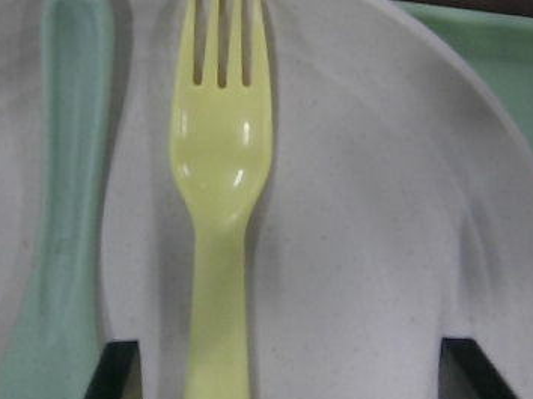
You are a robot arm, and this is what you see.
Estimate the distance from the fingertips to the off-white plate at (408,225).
0.050 m
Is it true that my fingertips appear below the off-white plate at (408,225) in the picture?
yes
